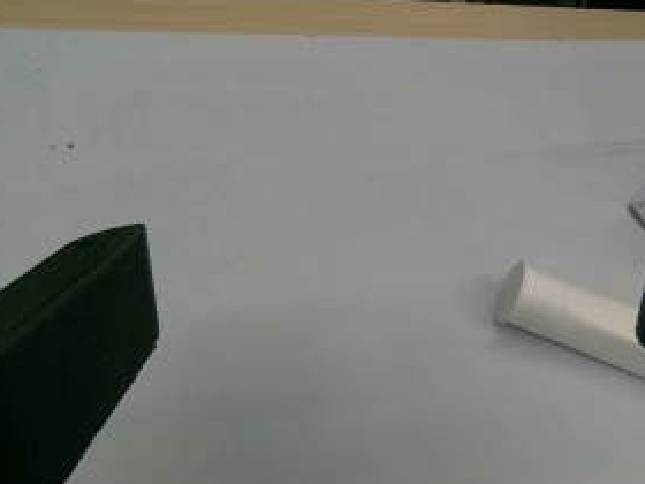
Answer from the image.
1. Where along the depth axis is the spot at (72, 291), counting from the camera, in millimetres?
72
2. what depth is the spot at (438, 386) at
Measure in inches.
7.3
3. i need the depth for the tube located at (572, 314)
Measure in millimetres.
186
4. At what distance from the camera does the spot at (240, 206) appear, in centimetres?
23.1
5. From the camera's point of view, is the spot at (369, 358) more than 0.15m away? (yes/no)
Yes.
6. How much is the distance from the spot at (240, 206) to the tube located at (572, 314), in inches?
5.8
